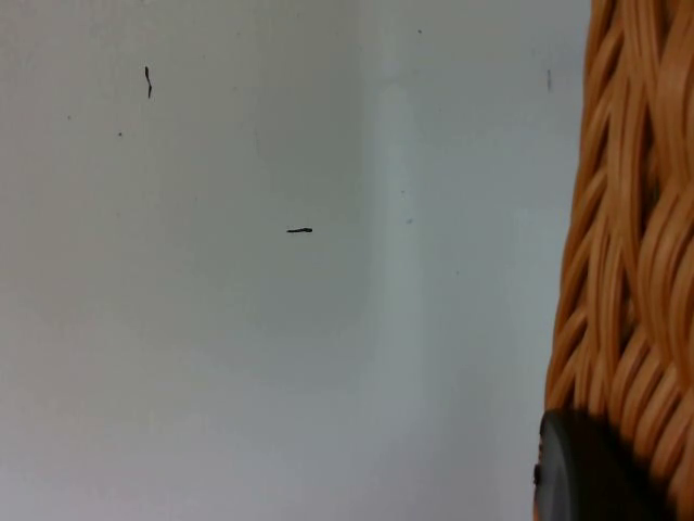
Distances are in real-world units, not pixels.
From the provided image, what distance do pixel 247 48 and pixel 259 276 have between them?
0.12 meters

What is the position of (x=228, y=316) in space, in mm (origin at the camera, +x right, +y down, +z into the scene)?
(-64, 23, 346)

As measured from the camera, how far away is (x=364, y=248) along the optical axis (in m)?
0.38

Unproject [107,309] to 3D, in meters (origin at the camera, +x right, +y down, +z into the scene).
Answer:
(-0.116, 0.018, 0.319)

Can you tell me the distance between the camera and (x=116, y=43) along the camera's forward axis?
304 mm

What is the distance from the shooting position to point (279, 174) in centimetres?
34.7

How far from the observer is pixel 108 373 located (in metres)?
0.32

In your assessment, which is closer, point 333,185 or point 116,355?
point 116,355

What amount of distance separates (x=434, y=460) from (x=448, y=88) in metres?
0.23

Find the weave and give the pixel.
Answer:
[629, 271]

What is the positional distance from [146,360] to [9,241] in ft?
0.27

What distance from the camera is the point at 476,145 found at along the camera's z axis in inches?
15.81

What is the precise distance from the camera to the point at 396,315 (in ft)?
1.29

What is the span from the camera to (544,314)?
44.4cm

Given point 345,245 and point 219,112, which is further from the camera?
point 345,245

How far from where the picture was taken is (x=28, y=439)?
1.019 feet

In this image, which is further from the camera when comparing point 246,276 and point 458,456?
point 458,456

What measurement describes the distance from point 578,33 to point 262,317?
269 millimetres
